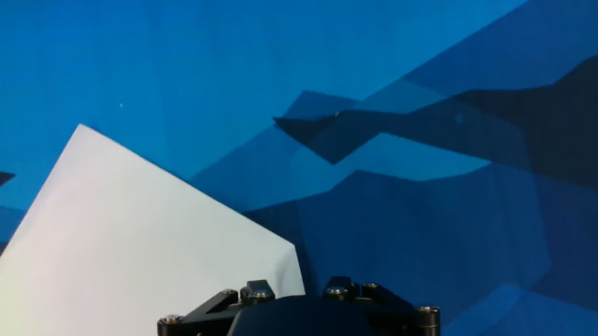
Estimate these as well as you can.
Q1. camera to the point at (580, 42) distance pls
A1. approximately 305 millimetres

Q2. Check whether the distance from the camera to the point at (71, 238) is below 410 millimetres. Write 1 for yes and 0 for no.
A2. 1

Q3. Depth estimate for the point at (505, 27), please.
A3. approximately 304 millimetres

Q4. the depth at the point at (281, 255)?
A4. approximately 293 millimetres

Q5. In this picture, how far from the camera is the point at (318, 170)?
A5. approximately 297 millimetres

Q6. What's the depth to the point at (97, 228)?
A6. approximately 292 millimetres

Q7. If I'm looking through this camera, how far away is the point at (99, 321)?
A7. approximately 289 millimetres

